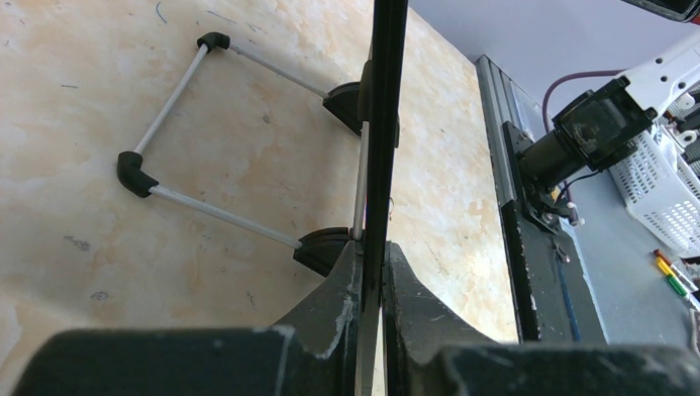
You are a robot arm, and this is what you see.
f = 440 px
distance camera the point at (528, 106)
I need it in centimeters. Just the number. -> 77.7
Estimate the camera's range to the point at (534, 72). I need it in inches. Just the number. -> 31.3
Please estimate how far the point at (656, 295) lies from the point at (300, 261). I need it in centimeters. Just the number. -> 64.1
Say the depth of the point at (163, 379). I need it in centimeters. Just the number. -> 3.4
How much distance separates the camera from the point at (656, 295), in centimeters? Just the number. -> 64.4
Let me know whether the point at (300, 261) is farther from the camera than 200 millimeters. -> yes
